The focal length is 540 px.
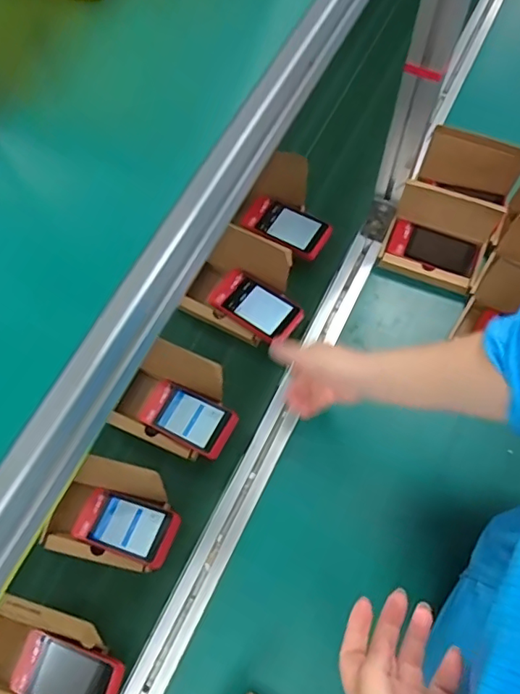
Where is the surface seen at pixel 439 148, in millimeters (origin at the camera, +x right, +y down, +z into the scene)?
(255, -281, 760)

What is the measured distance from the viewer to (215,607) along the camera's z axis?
0.63 meters

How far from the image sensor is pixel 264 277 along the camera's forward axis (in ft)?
2.43

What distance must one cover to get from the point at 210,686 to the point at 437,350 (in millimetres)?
443

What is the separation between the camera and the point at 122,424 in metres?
0.69

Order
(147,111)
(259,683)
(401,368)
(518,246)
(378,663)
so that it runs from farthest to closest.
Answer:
1. (147,111)
2. (518,246)
3. (259,683)
4. (401,368)
5. (378,663)

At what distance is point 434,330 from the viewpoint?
0.74 meters

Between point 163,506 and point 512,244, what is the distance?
543 mm

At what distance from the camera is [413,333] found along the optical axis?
29.09 inches

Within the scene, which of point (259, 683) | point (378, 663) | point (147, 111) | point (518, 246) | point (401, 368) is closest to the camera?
point (378, 663)

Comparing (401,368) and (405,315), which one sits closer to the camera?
(401,368)

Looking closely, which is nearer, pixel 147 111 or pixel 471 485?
pixel 471 485

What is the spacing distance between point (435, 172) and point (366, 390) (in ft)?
1.39

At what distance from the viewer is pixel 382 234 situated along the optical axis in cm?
79.9

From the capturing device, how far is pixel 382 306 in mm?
749

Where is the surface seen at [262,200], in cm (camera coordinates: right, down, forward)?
(0.4, -22.0, 80.5)

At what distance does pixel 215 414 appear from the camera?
0.66 meters

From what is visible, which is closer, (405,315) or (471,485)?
(471,485)

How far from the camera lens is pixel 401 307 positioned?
749 millimetres

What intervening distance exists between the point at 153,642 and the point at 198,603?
64 mm

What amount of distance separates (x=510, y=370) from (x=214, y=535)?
1.324 feet

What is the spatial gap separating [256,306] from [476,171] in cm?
36.9

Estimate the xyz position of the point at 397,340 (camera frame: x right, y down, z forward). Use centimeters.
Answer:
(19.0, -0.9, 74.3)
